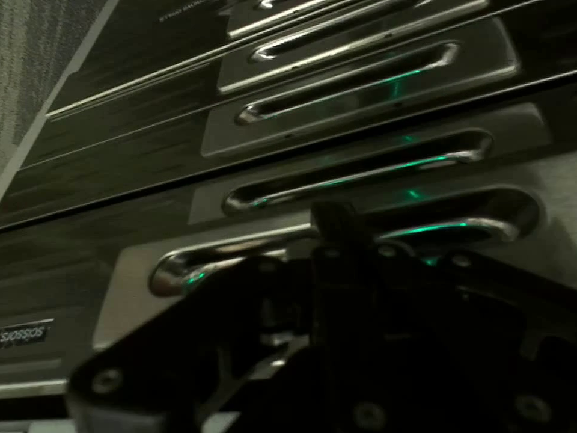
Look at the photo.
Could you check if point (9, 50) is closer to the camera than 60 in? Write 1 for yes and 0 for no.
1
Could you check if point (0, 28) is closer to the camera than 90 in? Write 1 for yes and 0 for no.
1
Could you check if point (32, 22) is closer to the camera than 20 in? Write 1 for yes and 0 for no.
0
Could you check if point (9, 36) is closer to the camera than 30 in? Write 1 for yes and 0 for no.
0
Could you check if point (23, 64) is closer to the camera than 18 in? Write 1 for yes and 0 for no.
0
Could you check if point (85, 20) is closer to the camera than 30 in? Write 1 for yes and 0 for no.
0
